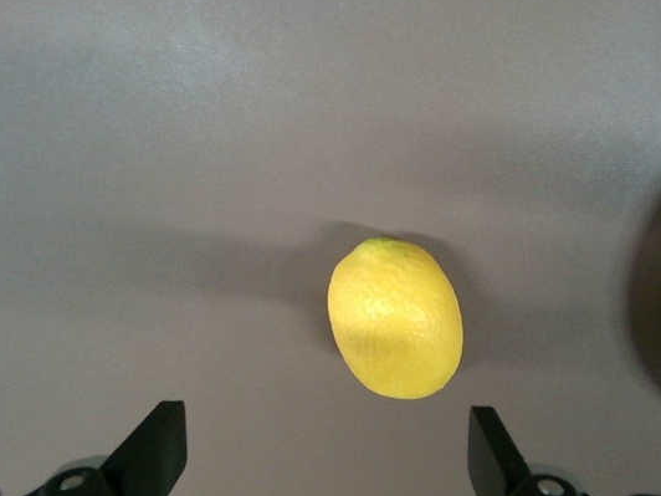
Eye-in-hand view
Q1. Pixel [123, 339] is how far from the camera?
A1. ~297 mm

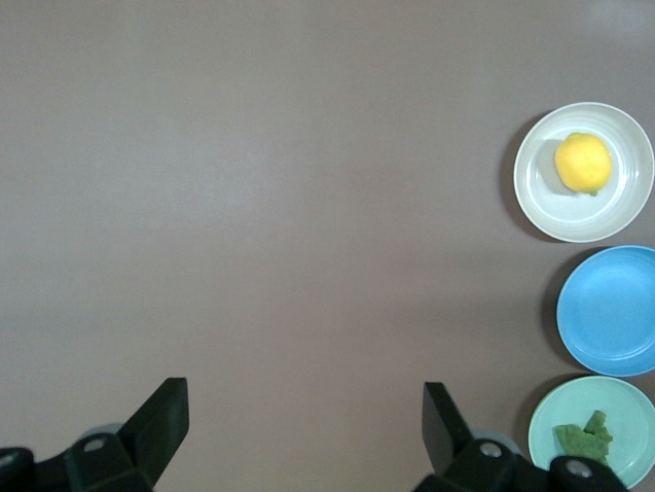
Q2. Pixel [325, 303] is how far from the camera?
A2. ~620 mm

